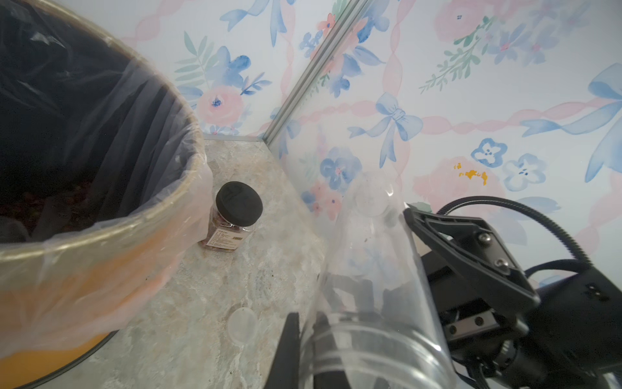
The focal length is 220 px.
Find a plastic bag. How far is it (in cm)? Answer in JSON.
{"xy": [98, 123], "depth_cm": 23.4}
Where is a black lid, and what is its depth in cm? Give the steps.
Location: (238, 200)
Edges: (220, 189), (258, 218)
Apparent span = sqrt((258 - 220)^2 + (218 - 189)^2) = 48 px
Actual span ≈ 8.2 cm
Distance = focal length * actual span / apparent span = 220 * 8.2 / 48 = 37.6 cm
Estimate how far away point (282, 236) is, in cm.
57.6
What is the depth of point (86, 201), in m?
0.294
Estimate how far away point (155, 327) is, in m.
0.312
